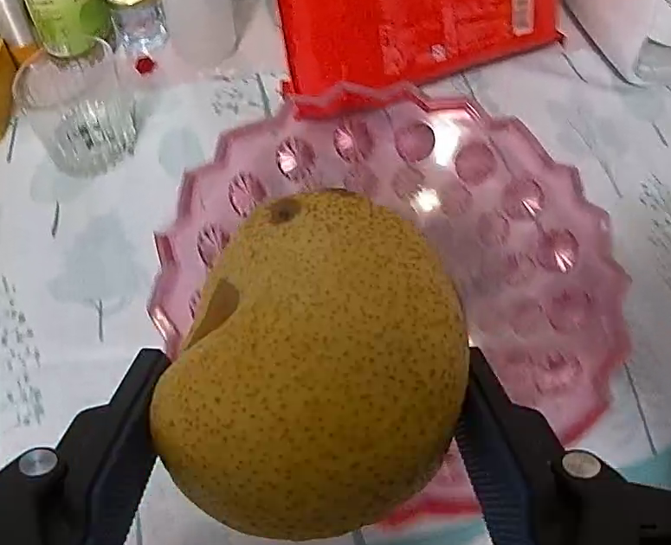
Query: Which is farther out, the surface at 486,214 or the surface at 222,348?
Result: the surface at 486,214
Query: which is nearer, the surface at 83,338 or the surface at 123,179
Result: the surface at 83,338
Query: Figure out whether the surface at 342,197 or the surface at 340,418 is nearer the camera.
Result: the surface at 340,418
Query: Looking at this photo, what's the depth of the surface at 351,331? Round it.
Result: around 9 centimeters
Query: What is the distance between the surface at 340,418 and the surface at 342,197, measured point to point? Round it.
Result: around 4 centimeters
